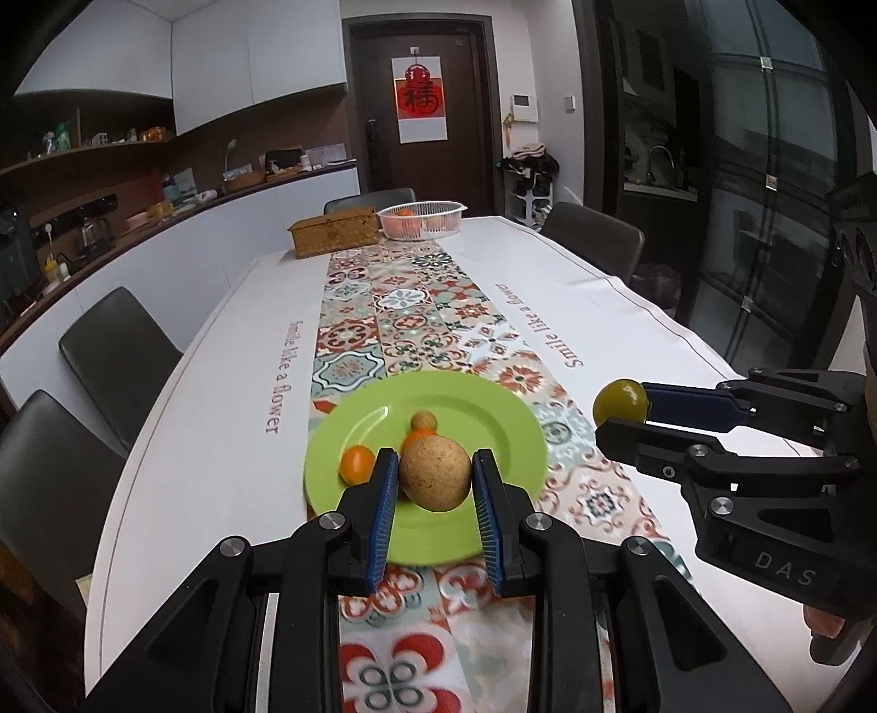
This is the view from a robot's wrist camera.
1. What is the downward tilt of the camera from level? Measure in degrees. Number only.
35
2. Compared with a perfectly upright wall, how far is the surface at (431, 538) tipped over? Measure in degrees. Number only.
71
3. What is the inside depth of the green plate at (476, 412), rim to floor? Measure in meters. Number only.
0.016
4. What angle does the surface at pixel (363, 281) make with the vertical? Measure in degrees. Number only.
90
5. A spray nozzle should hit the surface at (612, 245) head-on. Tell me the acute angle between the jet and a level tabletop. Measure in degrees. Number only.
25
